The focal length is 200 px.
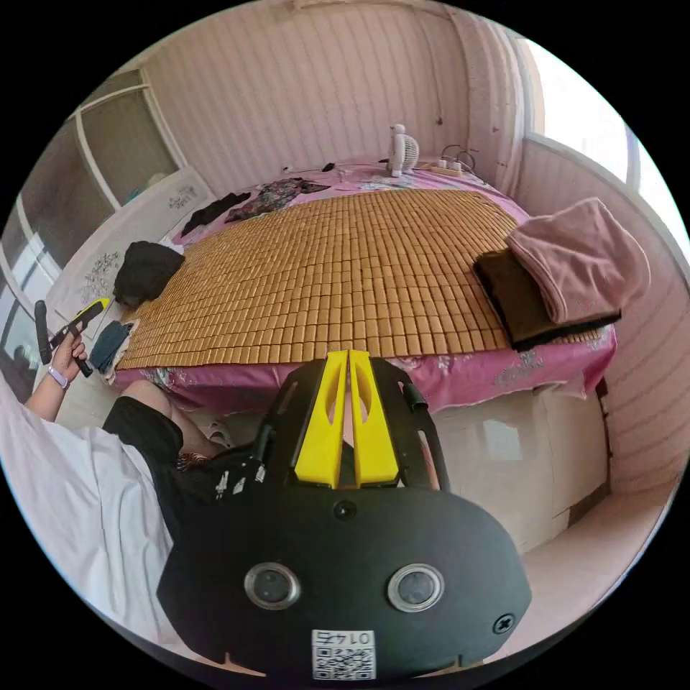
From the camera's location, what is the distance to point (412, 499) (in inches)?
1.77

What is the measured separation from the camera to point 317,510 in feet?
0.144

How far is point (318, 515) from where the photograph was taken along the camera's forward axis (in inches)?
1.69

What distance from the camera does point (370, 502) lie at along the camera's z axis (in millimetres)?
46

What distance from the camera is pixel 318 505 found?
45mm
